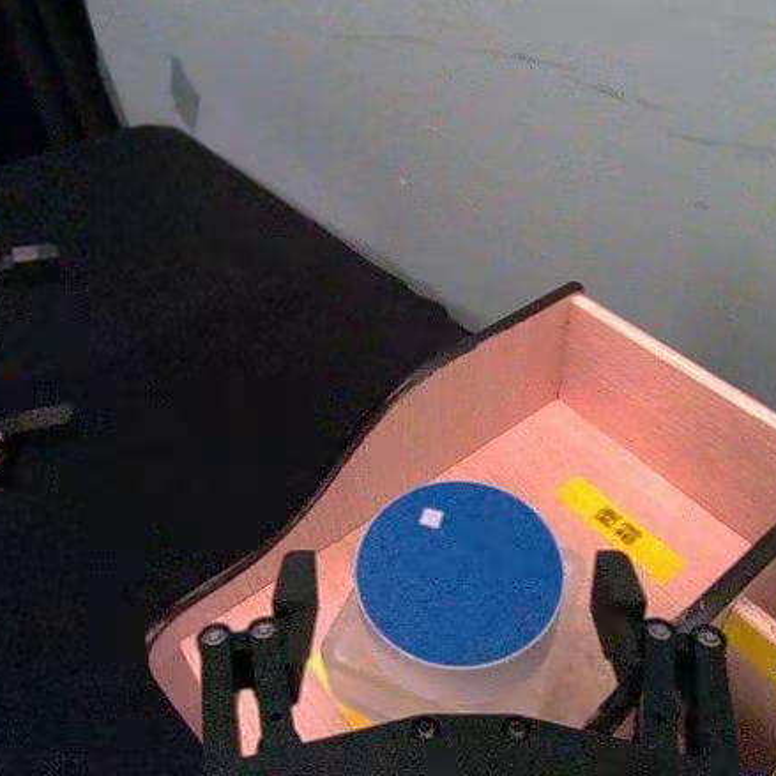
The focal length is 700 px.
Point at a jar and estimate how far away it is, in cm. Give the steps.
Pixel: (456, 573)
Opposite edges: (352, 592), (561, 619)
Apparent size = sqrt((561 - 352)^2 + (619 - 592)^2) = 211 px
Physical size: about 5.0 cm
Distance from the camera = focal length * physical size / apparent size = 700 * 5.0 / 211 = 16.6 cm
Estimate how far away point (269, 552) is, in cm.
22.7
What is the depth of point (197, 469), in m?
0.384
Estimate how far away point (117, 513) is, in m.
0.363
